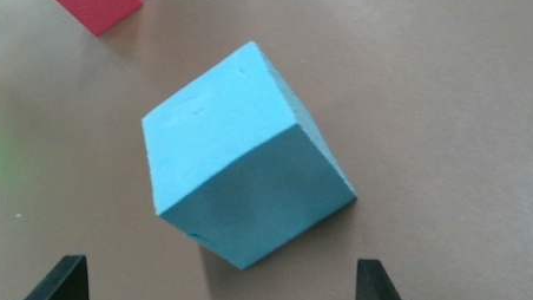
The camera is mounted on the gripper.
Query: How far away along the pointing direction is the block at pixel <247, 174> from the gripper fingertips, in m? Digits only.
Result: 0.007
